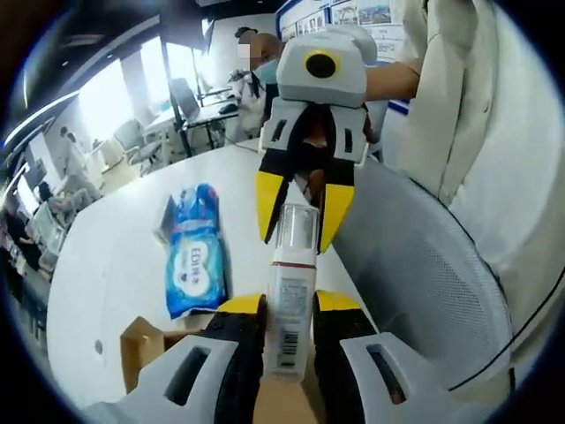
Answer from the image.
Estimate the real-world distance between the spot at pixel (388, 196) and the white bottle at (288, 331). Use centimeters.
Looks like 25.0 cm.

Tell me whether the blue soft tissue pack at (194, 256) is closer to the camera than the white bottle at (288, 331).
no

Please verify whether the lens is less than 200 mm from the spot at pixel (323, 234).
yes

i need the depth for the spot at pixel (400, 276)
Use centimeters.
That's 24.9 cm.

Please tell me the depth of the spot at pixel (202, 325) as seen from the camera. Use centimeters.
I'd say 24.4 cm.

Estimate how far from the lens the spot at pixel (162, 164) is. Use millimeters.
Approximately 2105 mm.

